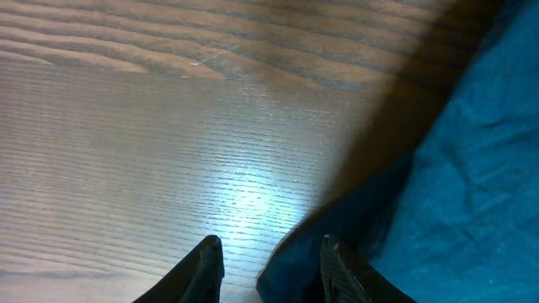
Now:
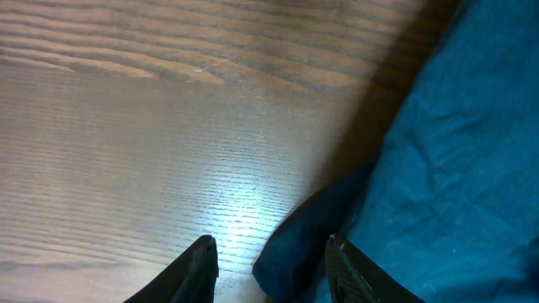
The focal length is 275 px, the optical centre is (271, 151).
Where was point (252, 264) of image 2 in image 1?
[256, 278]
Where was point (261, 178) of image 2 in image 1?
[267, 187]
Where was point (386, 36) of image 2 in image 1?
[417, 22]
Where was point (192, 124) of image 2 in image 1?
[188, 126]
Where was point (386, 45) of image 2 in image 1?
[418, 34]
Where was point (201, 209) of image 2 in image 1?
[200, 219]
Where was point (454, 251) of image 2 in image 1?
[491, 281]
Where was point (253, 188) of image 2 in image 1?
[258, 197]
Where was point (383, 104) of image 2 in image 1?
[410, 104]
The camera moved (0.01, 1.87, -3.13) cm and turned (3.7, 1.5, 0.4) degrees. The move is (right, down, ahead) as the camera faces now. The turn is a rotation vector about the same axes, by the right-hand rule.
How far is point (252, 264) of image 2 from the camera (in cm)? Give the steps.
Same point in image 1: (256, 278)
Lens distortion: small
With the camera's turn undone = (256, 278) rotated by (-3.7, -1.5, -0.4) degrees = (249, 301)
Shift in y = 301 - 264 = 37 px
Pixels from centre = 301 - 151 = 150 px
Depth = (focal length × move down - pixels from centre × move ahead) / shift = (275 × 1.87 - 150 × (-3.13)) / 37 = (514.25 - (-469.5)) / 37 = 983.75 / 37 = 26.6 cm
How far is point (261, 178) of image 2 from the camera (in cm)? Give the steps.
Same point in image 1: (267, 187)
Lens distortion: small
With the camera's turn undone = (267, 187) rotated by (-3.7, -1.5, -0.4) degrees = (260, 205)
Shift in y = 205 - 178 = 27 px
Pixels from centre = 205 - 151 = 54 px
Depth = (focal length × move down - pixels from centre × move ahead) / shift = (275 × 1.87 - 54 × (-3.13)) / 27 = (514.25 - (-169.02)) / 27 = 683.27 / 27 = 25.3 cm
